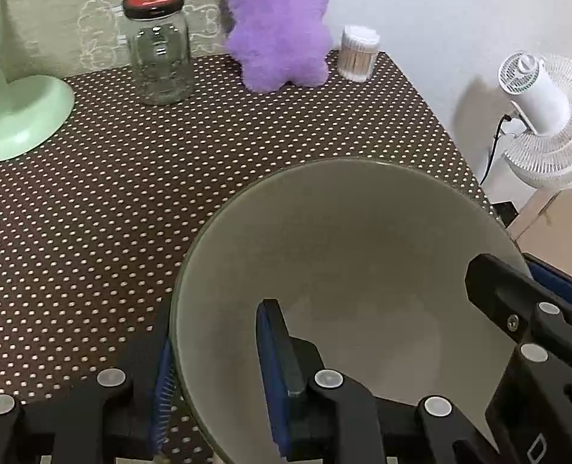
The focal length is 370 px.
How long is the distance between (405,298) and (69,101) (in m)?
0.470

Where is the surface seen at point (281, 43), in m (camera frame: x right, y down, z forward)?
(0.002, -0.226, 0.404)

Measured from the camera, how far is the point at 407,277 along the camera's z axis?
14.7 centimetres

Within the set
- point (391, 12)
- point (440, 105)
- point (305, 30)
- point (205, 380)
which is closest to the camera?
point (205, 380)

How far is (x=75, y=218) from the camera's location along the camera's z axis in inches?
12.69

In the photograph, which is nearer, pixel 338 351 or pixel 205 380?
pixel 205 380

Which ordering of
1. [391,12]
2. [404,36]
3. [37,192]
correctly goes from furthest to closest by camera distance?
[404,36]
[391,12]
[37,192]

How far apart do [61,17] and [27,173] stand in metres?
0.237

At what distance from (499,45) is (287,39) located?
53.8 cm

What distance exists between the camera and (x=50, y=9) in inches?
14.02

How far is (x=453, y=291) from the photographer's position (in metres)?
0.138

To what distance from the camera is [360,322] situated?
14.6 centimetres

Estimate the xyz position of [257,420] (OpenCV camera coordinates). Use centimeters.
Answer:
(-0.7, 6.0, 10.6)

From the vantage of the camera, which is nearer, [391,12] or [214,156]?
[214,156]

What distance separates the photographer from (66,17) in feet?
1.238

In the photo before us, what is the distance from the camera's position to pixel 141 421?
6.4cm

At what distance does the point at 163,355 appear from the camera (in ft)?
0.278

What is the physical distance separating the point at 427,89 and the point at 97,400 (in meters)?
0.782

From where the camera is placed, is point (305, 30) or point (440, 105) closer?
point (305, 30)

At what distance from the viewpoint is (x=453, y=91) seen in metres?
0.705

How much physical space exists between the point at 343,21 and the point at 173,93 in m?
0.308

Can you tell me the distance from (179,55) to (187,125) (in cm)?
8.5

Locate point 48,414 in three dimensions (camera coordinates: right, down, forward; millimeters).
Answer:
(-48, 41, 59)
